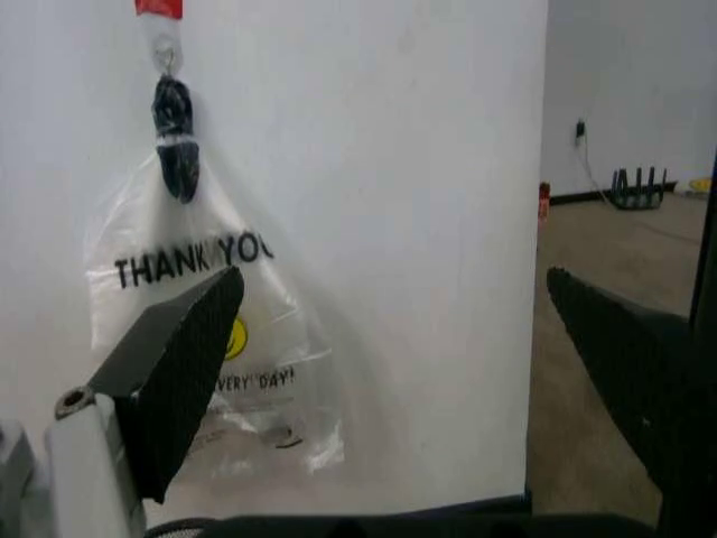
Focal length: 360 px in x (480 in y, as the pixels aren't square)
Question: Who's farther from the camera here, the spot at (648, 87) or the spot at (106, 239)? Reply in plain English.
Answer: The spot at (648, 87), by depth.

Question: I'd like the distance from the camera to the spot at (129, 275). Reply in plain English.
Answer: Roughly 487 millimetres from the viewpoint.

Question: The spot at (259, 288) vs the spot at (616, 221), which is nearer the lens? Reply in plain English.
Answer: The spot at (259, 288) is in front.

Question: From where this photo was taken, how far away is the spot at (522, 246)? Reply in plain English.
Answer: Depth: 562 millimetres.

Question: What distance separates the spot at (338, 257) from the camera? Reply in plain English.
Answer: 541 millimetres.

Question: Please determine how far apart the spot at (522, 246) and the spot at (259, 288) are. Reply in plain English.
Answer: About 396 millimetres apart.

